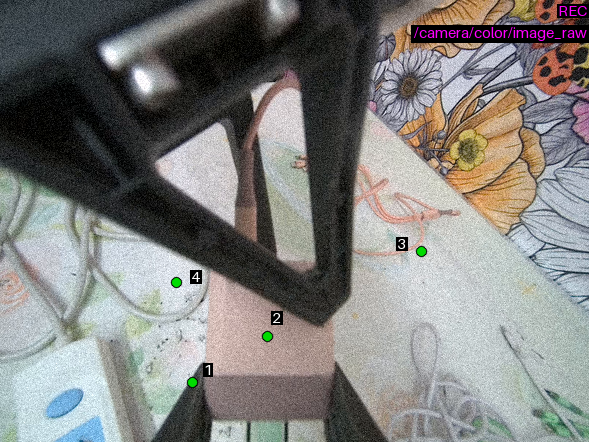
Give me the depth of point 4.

0.236m

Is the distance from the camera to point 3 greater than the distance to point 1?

yes

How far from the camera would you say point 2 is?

0.073m

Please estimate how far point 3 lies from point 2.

0.339m

